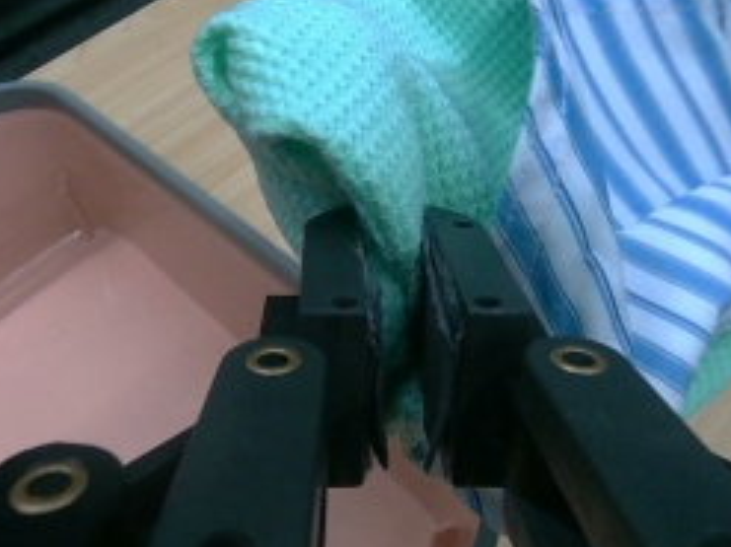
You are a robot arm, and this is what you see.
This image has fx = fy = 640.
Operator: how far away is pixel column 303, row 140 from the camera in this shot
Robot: It's about 93 millimetres away.
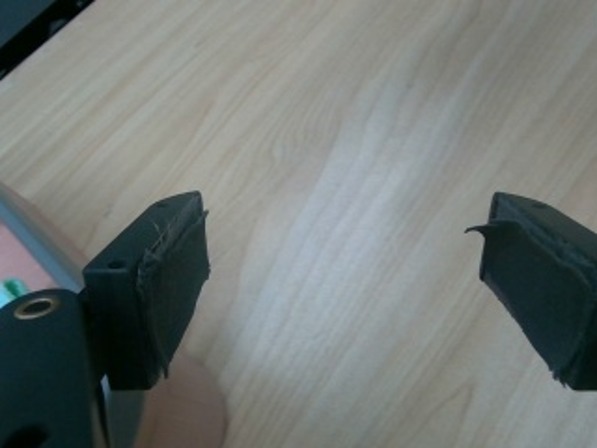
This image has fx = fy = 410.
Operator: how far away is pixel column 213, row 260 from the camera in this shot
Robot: It's about 225 millimetres away.
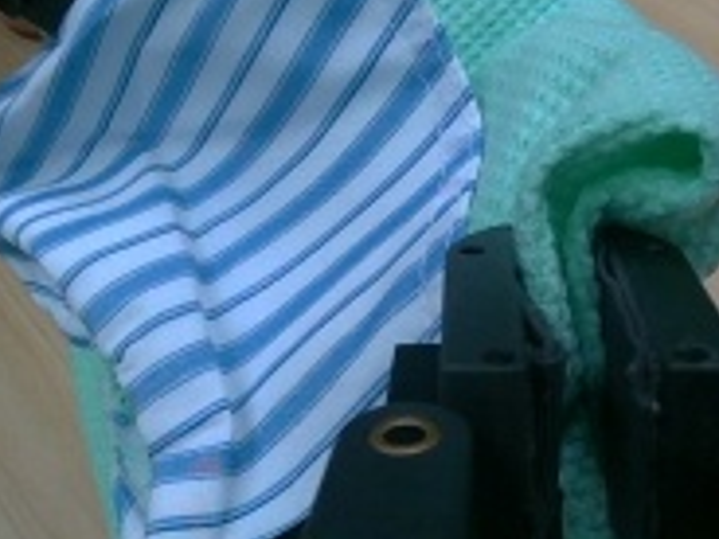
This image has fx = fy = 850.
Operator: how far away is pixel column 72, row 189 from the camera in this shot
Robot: It's about 153 millimetres away.
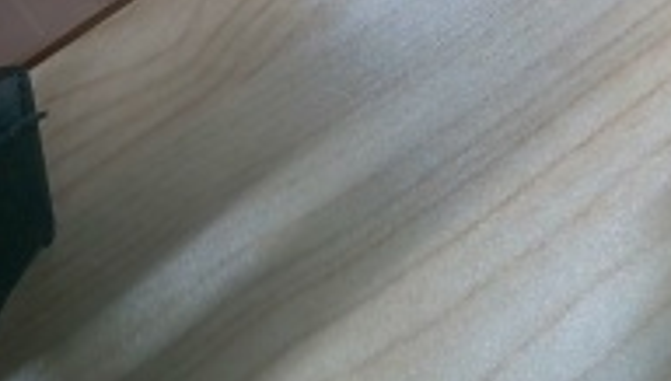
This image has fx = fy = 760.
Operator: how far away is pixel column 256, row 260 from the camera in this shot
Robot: It's about 95 millimetres away.
